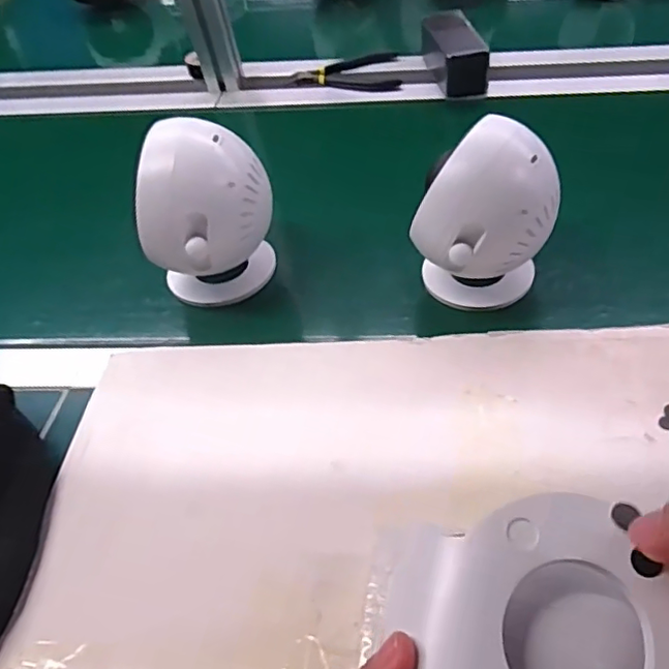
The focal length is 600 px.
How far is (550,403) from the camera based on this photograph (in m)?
0.389

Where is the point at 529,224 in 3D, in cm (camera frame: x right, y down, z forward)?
(13.8, -7.6, 41.1)

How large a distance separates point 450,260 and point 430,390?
95 mm

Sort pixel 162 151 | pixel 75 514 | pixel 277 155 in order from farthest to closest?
1. pixel 277 155
2. pixel 162 151
3. pixel 75 514

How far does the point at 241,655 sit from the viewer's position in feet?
1.038

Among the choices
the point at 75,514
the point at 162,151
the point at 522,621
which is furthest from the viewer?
the point at 162,151

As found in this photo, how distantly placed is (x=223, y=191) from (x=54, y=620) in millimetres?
294

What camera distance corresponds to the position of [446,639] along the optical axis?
7.18 inches

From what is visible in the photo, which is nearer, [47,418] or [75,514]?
[75,514]

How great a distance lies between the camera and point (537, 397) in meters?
0.394

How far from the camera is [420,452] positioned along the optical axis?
38.0cm

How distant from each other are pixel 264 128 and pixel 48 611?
0.703 metres

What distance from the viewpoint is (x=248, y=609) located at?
1.076ft

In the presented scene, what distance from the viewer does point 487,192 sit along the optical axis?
401 millimetres

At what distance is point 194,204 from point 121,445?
0.175m

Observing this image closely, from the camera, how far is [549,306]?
0.468 metres

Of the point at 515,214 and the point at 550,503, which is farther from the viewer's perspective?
the point at 515,214

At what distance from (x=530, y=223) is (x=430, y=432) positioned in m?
0.162

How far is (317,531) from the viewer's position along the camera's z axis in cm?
34.9

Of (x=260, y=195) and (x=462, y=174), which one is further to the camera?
(x=260, y=195)

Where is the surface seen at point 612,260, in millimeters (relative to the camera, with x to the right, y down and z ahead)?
(242, -64, 496)

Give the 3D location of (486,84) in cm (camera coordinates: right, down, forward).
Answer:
(18.6, -29.9, 72.5)

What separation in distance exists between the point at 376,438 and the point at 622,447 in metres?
0.160
